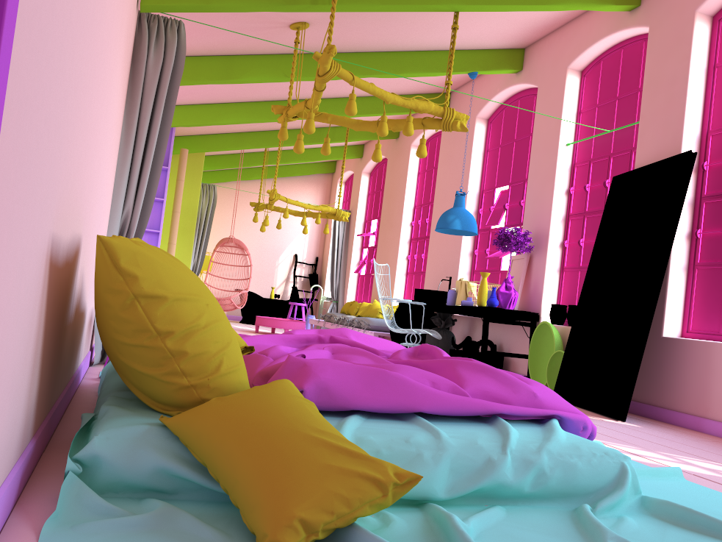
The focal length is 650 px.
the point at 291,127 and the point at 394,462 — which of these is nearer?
the point at 394,462

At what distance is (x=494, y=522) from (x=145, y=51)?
14.7 ft

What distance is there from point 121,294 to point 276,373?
67 centimetres

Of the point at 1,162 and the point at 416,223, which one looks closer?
the point at 1,162

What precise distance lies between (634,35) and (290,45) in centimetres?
353

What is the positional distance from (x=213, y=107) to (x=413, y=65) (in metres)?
2.92

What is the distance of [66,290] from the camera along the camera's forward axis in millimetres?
2483

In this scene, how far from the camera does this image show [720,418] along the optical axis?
4876 mm

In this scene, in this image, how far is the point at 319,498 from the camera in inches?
64.7

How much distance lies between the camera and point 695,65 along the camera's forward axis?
223 inches

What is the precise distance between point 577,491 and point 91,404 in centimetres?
231

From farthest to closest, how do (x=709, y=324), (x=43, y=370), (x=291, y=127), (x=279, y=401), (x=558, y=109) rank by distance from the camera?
(x=291, y=127) → (x=558, y=109) → (x=709, y=324) → (x=43, y=370) → (x=279, y=401)

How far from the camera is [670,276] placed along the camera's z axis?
554 centimetres

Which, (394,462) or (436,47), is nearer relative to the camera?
(394,462)

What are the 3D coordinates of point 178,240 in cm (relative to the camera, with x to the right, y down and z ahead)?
(-327, -55, 1169)

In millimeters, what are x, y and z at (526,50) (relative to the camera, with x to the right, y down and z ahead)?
(2073, -2763, 8226)

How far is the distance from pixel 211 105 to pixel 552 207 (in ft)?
15.7

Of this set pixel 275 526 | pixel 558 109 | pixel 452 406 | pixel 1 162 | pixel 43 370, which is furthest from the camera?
pixel 558 109

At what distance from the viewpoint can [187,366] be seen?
2.07m

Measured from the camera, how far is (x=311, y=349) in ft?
9.88

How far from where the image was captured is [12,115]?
3.79 ft

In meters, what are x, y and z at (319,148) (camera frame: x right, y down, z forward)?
(-0.86, -2.56, 13.67)

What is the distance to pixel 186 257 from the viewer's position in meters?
11.7
